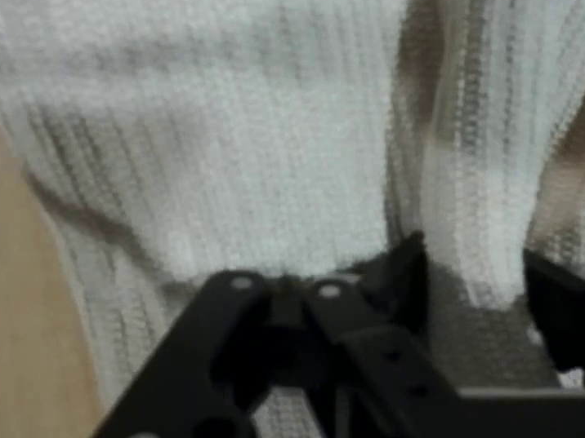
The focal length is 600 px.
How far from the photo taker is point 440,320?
142mm

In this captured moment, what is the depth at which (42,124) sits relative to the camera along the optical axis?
13.6 centimetres

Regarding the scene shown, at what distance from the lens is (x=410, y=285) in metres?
0.14

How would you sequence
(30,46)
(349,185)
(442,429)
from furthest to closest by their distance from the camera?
(349,185) → (30,46) → (442,429)

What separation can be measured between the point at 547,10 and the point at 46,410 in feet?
0.51

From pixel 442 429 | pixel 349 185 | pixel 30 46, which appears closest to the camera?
pixel 442 429

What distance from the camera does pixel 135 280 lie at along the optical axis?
146 mm

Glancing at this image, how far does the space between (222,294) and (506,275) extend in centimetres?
6.5

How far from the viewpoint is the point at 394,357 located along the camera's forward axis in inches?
3.71

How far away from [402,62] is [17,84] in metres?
0.09

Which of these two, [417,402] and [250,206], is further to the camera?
[250,206]

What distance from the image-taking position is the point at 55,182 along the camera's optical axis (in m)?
0.14

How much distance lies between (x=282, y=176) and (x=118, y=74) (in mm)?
44

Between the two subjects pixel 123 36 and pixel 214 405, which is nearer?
pixel 214 405

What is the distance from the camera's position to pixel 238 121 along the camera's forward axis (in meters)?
0.15

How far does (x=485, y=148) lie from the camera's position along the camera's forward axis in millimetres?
142

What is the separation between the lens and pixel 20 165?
137 mm

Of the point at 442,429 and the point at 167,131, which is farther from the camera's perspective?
the point at 167,131

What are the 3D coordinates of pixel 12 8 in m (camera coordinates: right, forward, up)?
(-0.058, 0.131, 0.044)

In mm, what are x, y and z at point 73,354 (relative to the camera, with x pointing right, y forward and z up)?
(-52, 150, -32)

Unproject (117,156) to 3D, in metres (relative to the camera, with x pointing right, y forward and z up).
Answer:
(-0.039, 0.140, 0.014)

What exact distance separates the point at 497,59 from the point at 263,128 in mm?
60

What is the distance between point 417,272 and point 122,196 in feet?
0.23
